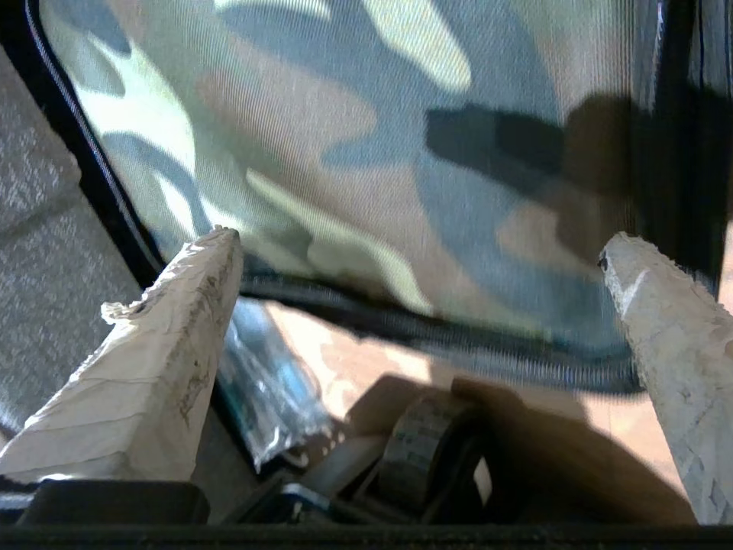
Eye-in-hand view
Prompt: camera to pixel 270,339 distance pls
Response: 74.5 centimetres

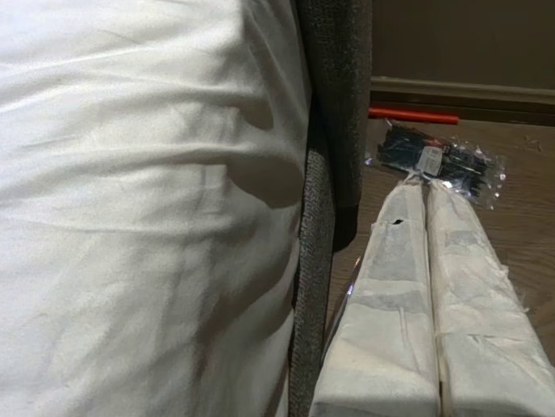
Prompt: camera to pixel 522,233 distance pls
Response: 77.2 centimetres

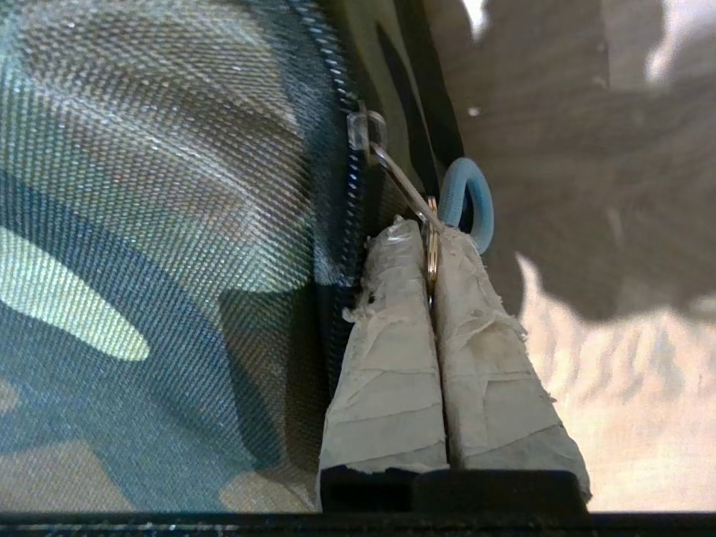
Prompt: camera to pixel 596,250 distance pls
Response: 26.0 centimetres

